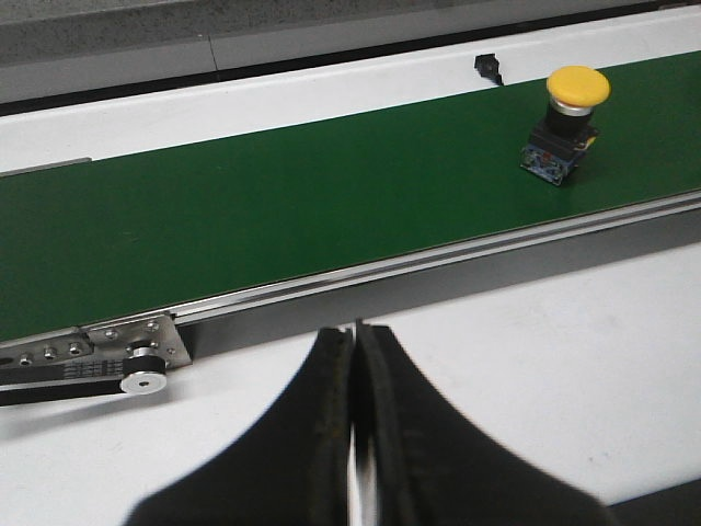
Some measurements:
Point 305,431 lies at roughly 7.5 centimetres from the camera.
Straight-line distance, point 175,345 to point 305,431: 31.0 centimetres.
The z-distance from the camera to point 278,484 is 6.1 centimetres.
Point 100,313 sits 33.1 centimetres from the camera.
